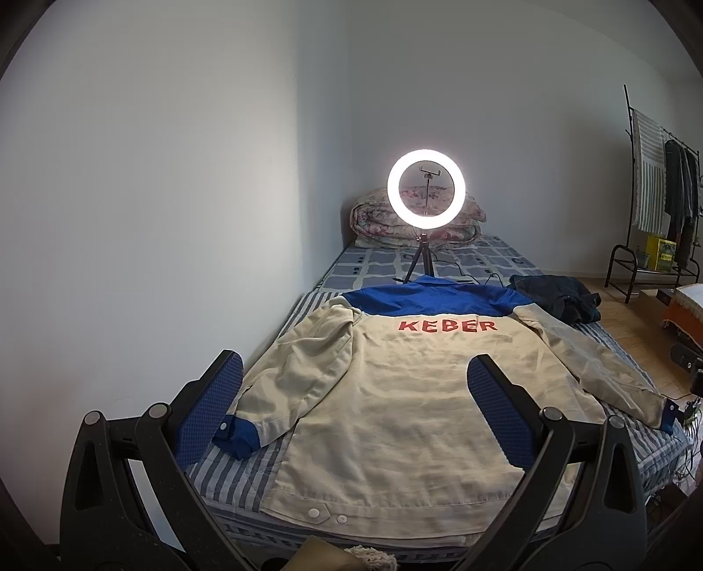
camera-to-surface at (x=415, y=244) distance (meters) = 1.51
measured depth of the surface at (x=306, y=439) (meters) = 0.38
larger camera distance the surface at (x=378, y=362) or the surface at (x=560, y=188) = surface at (x=560, y=188)
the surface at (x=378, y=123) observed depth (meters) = 1.75
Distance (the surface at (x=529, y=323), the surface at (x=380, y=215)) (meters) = 1.05
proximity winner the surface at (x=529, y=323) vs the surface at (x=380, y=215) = surface at (x=529, y=323)
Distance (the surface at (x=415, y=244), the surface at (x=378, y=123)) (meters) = 1.00
